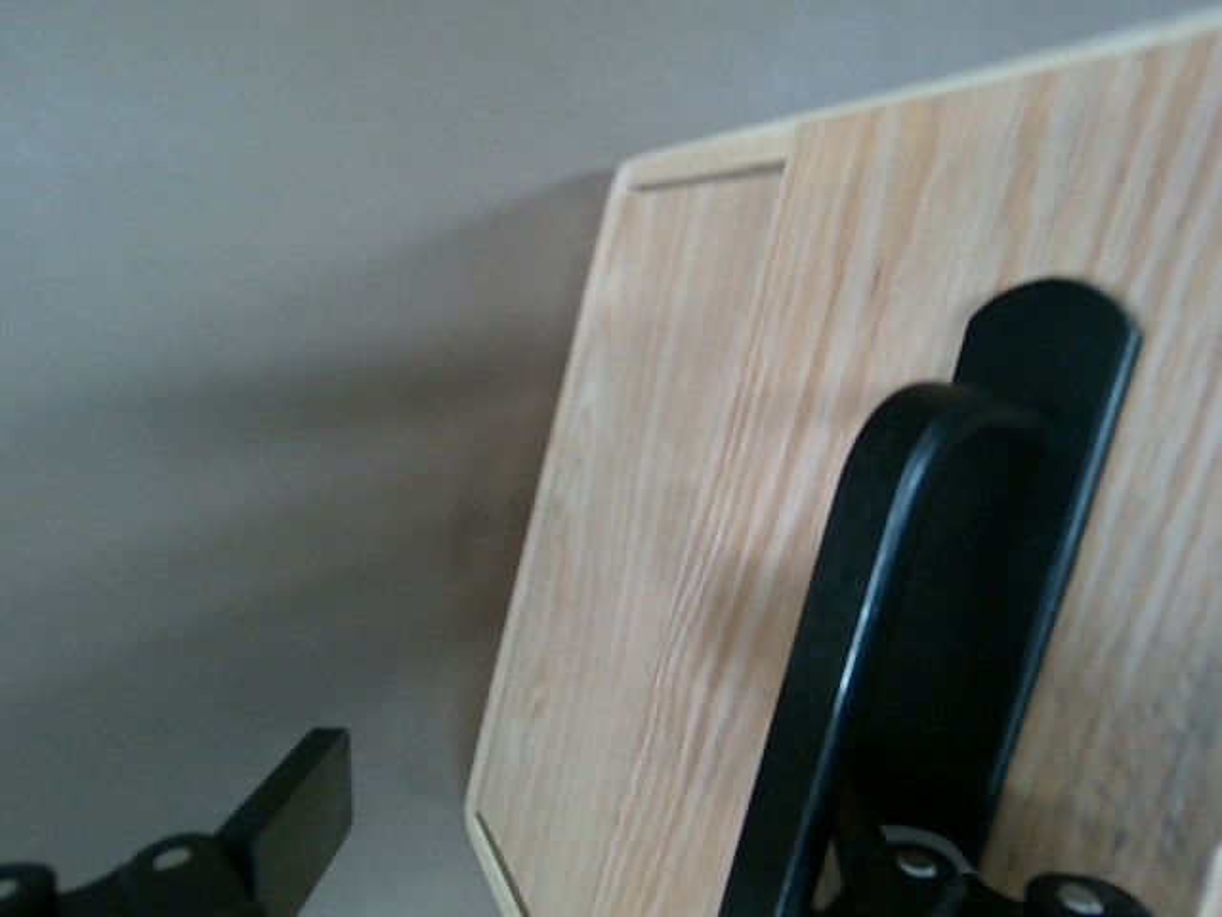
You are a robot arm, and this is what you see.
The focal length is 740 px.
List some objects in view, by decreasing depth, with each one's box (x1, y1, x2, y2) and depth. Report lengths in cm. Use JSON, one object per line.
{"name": "wooden sliding door box", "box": [468, 13, 1222, 917], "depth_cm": 23.0}
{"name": "black door handle", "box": [722, 281, 1140, 917], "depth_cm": 14.4}

